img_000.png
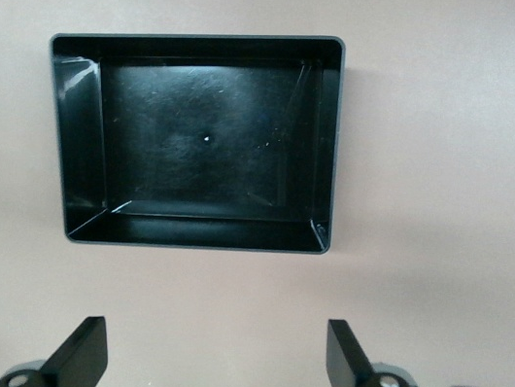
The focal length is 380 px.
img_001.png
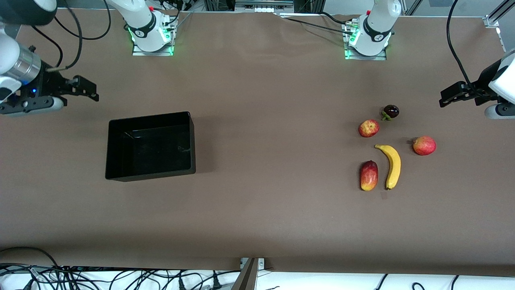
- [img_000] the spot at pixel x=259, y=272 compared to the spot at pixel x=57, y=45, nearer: spot at pixel x=57, y=45
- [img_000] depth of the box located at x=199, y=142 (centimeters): 52.0
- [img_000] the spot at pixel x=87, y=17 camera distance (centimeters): 49.3
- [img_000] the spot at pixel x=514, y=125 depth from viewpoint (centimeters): 49.8
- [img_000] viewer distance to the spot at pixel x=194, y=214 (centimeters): 54.1
